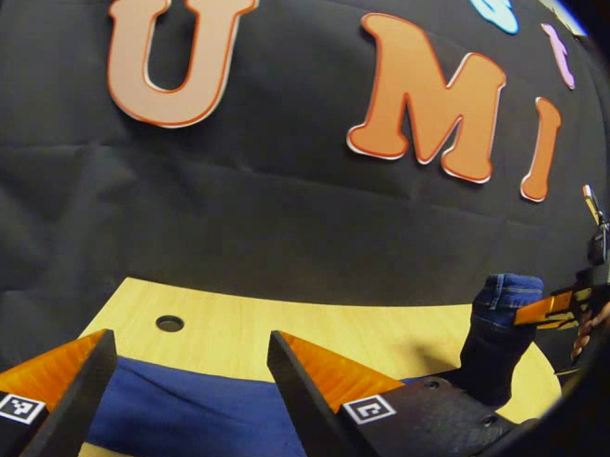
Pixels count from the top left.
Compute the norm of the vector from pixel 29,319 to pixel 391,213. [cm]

89.6 cm

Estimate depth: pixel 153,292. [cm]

59.7 cm

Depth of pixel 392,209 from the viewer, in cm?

61.5 cm

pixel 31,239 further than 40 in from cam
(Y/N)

N

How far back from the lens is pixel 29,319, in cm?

46.3 cm

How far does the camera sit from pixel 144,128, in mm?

461 mm

